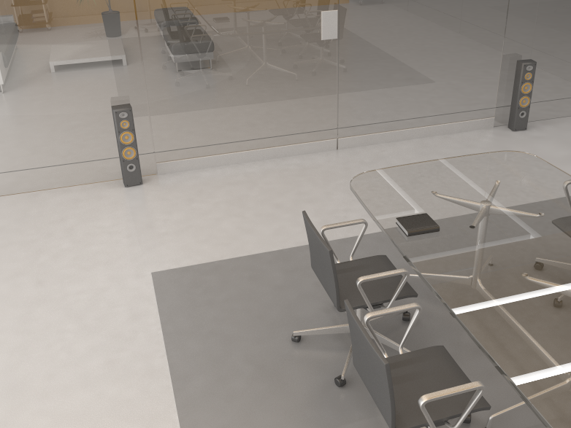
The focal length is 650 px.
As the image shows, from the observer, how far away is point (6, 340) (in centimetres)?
387

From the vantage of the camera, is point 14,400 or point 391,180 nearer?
point 14,400

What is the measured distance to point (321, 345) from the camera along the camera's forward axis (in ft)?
12.2

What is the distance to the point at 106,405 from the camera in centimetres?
339

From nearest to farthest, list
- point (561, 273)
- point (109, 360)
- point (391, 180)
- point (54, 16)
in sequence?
1. point (561, 273)
2. point (109, 360)
3. point (391, 180)
4. point (54, 16)

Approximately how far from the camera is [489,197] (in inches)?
146

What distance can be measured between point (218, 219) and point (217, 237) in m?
0.28

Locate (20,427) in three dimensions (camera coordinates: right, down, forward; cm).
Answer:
(-131, 106, 327)

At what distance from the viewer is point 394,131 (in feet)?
20.6

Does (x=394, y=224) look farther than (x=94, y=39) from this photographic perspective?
No

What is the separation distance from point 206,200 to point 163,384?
212 centimetres

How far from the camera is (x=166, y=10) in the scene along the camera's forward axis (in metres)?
5.18

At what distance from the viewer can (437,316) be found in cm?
393

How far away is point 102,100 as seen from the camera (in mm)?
5383

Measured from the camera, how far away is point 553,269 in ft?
10.0

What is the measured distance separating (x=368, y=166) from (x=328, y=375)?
8.94 ft

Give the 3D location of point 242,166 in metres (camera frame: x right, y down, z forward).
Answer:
(-0.40, -0.43, 5.92)

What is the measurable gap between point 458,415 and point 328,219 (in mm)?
2482

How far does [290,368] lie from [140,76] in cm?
296

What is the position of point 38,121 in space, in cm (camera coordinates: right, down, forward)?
(-202, -76, 532)

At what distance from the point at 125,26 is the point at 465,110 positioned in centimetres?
336

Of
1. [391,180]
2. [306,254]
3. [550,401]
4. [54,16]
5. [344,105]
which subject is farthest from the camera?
[344,105]

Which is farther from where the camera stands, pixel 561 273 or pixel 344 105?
pixel 344 105
